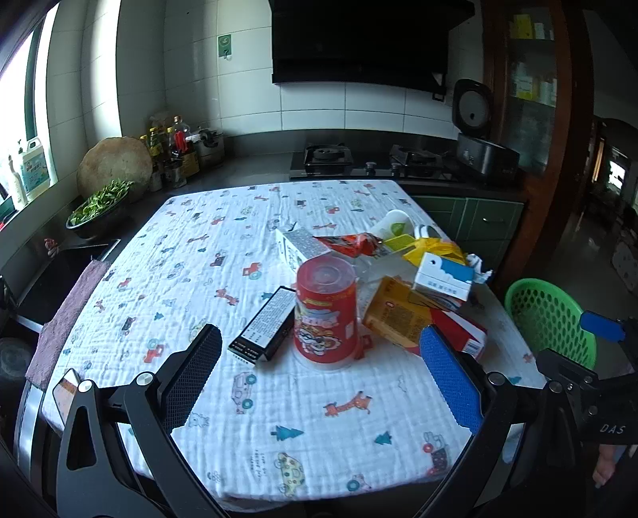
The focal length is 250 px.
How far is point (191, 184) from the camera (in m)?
0.86
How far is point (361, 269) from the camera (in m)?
0.33
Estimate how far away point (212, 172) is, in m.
0.96
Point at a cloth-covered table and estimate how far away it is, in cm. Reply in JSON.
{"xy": [199, 247], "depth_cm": 47.3}
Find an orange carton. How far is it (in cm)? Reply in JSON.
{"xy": [395, 317], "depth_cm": 24.2}
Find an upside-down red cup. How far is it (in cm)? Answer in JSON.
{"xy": [325, 315], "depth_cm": 22.2}
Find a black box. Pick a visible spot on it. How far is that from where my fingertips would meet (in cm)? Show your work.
Where the fingertips would meet: at (320, 321), depth ≈ 13.1 cm
Black box: at (265, 325), depth ≈ 29.6 cm
Ahead = object depth - fingertip depth = 29.6 - 13.1 = 16.5 cm
Right of the fingertips ≈ -6.9 cm
Down from the fingertips ≈ 5.1 cm
Distance = √(ahead² + right² + down²) = √(16.5² + (-6.9)² + 5.1²) = 18.6 cm
